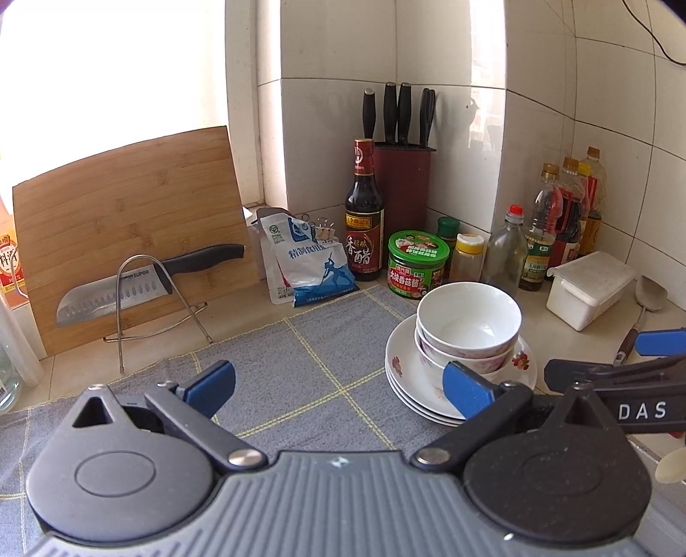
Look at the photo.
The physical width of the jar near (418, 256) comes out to 9.2 cm.
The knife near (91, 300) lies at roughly 33.2 cm from the camera.
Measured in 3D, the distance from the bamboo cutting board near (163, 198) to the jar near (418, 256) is 38.7 cm.
